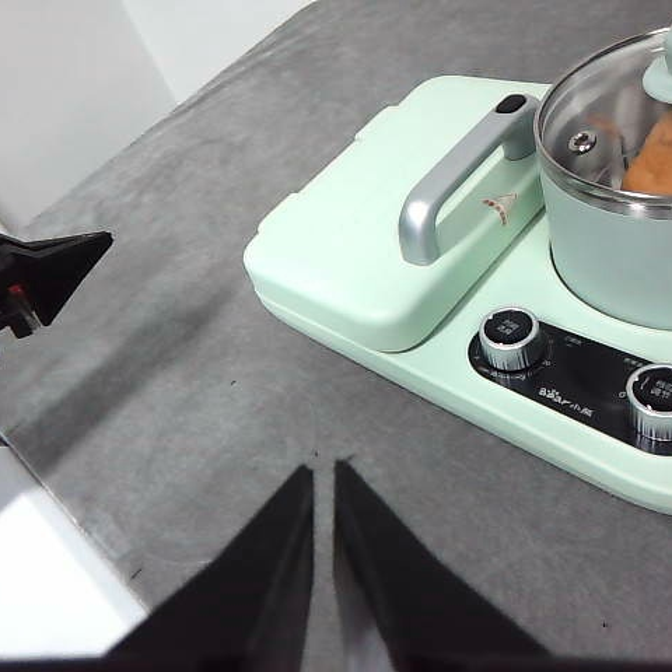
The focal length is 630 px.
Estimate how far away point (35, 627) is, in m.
0.422
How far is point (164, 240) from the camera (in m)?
0.688
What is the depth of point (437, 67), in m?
0.734
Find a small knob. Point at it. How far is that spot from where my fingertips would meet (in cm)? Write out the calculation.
Where the fingertips would meet: at (325, 485), depth: about 12.3 cm
Small knob: at (665, 392), depth: about 30.4 cm
Forward = object depth - fingertip depth = 30.4 - 12.3 = 18.1 cm
Right of the fingertips: about 16.4 cm
Down from the fingertips: about -0.1 cm
Total distance = sqrt(forward^2 + right^2 + down^2) = sqrt(18.1^2 + 16.4^2 + (-0.1)^2) = 24.4 cm
